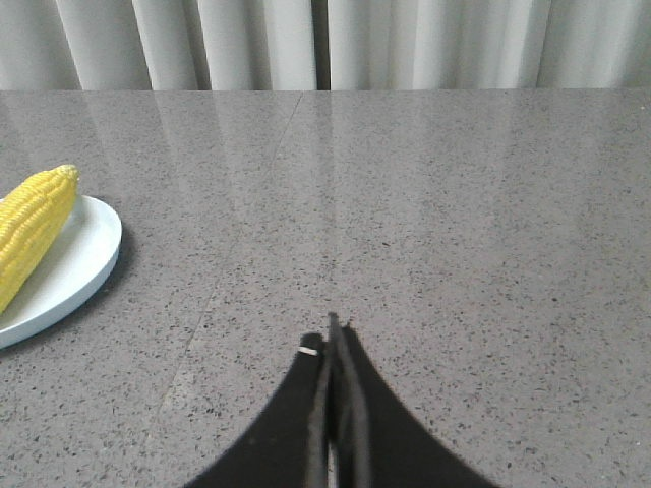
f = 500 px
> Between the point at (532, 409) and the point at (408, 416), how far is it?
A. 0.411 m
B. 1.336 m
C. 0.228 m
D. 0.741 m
C
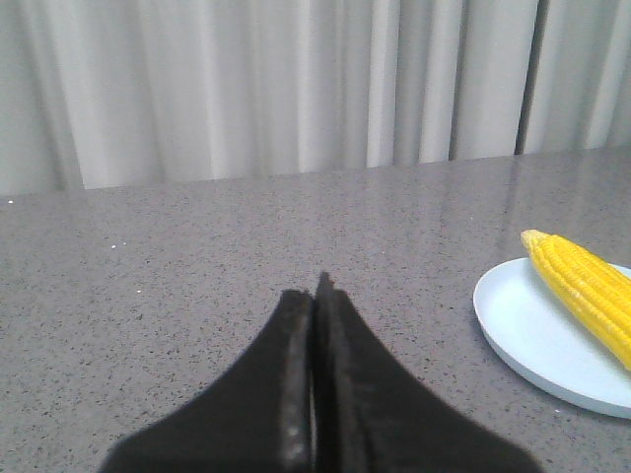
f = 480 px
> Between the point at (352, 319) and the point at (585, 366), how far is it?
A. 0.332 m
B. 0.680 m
A
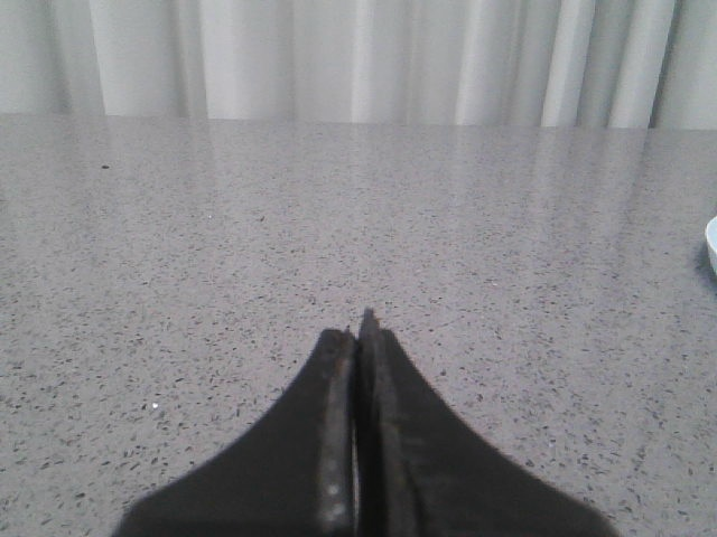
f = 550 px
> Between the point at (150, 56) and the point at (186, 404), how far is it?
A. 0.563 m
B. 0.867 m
A
